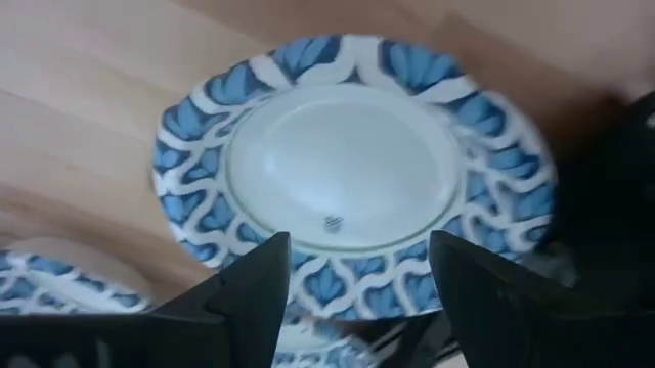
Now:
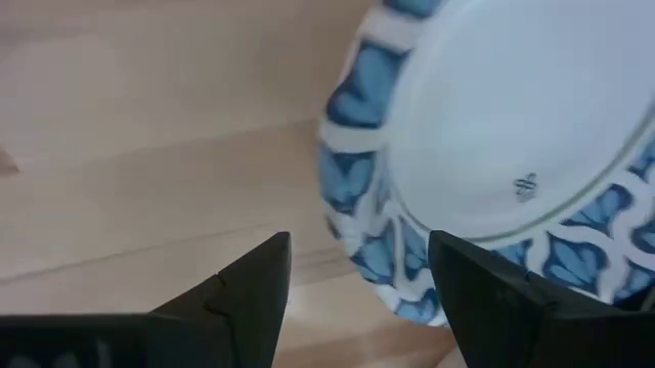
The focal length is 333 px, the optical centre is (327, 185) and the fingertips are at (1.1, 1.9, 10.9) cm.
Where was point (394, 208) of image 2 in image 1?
[215, 185]
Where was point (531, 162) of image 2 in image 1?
[340, 211]
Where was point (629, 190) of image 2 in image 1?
[385, 265]
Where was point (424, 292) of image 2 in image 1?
[206, 243]
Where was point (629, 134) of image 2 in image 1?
[411, 233]
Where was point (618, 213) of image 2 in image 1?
[371, 273]
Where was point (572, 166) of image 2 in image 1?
[366, 229]
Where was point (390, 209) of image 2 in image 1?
[209, 184]
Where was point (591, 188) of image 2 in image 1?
[370, 250]
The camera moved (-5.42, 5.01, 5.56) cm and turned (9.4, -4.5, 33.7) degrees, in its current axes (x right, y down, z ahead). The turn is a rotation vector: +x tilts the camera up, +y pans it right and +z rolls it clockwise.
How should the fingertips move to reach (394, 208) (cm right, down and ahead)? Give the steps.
Match in image 1: (215, 185)
Lens distortion: small
Corrected for the turn = (215, 185) rotated by (-9.4, 4.5, -33.7) degrees = (274, 292)
Parallax in x = 274 - 394 = -120 px
Pixels from centre = 274 - 327 = -53 px
Depth = (focal length * move right - pixels from centre * move ahead) / parallax = (333 * (-5.42) - (-53) * 5.56) / (-120) = (-1804.86 - (-294.68)) / (-120) = -1510.18 / (-120) = 12.6 cm
Right of the camera = (x - centre x) * depth / focal length = (394 - 327) * 12.6 / 333 = 2.5 cm
Down from the camera = (y - centre y) * depth / focal length = (208 - 185) * 12.6 / 333 = 0.9 cm
From the fingertips = (right, down, depth) - fingertips = (2.5, 0.9, 12.6) - (1.1, 1.9, 10.9) = (1.4, -1.0, 1.7) cm
Would the fingertips close on that exact spot? no
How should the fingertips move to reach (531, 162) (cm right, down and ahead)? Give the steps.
Match in image 1: (340, 211)
Lens distortion: small
Corrected for the turn = (340, 211) rotated by (-9.4, 4.5, -33.7) degrees = (394, 245)
Parallax in x = 394 - 531 = -137 px
Pixels from centre = 394 - 327 = 67 px
Depth = (focal length * move right - pixels from centre * move ahead) / parallax = (333 * (-5.42) - 67 * 5.56) / (-137) = (-1804.86 - 372.52) / (-137) = -2177.38 / (-137) = 15.9 cm
Right of the camera = (x - centre x) * depth / focal length = (531 - 327) * 15.9 / 333 = 9.7 cm
Down from the camera = (y - centre y) * depth / focal length = (162 - 185) * 15.9 / 333 = -1.1 cm
From the fingertips = (right, down, depth) - fingertips = (9.7, -1.1, 15.9) - (1.1, 1.9, 10.9) = (8.6, -3.0, 5.0) cm
Would the fingertips close on that exact spot? no
